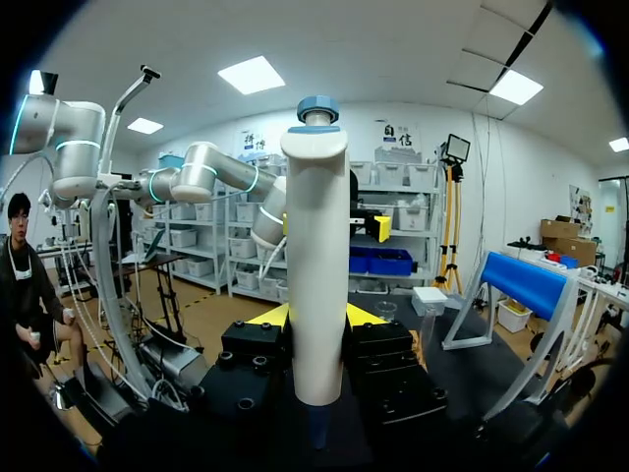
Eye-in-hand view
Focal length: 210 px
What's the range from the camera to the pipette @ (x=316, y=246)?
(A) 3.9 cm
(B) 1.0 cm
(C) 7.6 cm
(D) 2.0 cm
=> C
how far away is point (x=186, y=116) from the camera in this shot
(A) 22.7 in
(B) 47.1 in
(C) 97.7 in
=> C
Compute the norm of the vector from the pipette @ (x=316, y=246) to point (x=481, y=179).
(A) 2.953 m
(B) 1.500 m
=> A
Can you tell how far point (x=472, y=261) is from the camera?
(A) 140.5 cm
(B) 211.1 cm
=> B
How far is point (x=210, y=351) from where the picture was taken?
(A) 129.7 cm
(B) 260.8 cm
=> A
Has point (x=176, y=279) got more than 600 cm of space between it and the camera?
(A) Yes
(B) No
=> B
